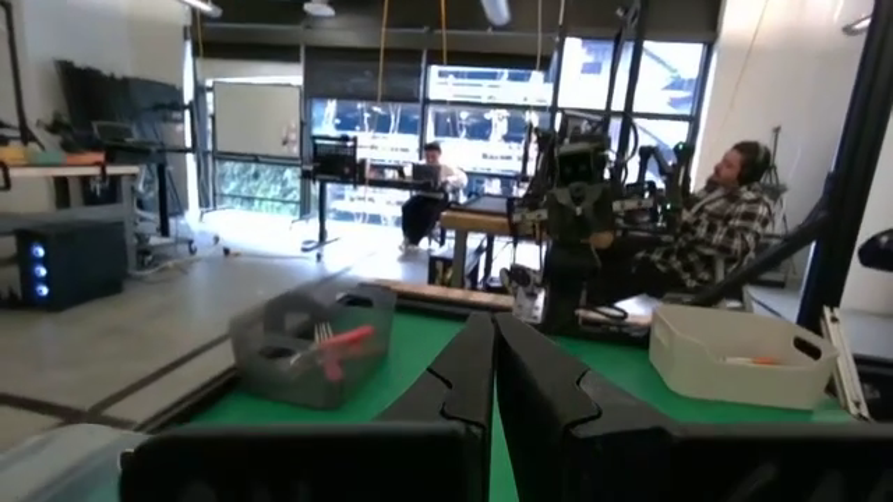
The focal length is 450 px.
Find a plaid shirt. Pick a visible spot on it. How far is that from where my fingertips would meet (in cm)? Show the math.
Where the fingertips would meet: at (493, 334), depth ≈ 11.0 cm
Plaid shirt: at (727, 216), depth ≈ 222.4 cm
Ahead = object depth − fingertip depth = 222.4 − 11.0 = 211.4 cm
Right of the fingertips ≈ 136.0 cm
Down from the fingertips ≈ -21.1 cm
Distance = √(ahead² + right² + down²) = √(211.4² + 136.0² + (-21.1)²) = 252.3 cm
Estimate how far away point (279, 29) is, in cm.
444.7
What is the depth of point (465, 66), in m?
4.180
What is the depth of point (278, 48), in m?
4.487
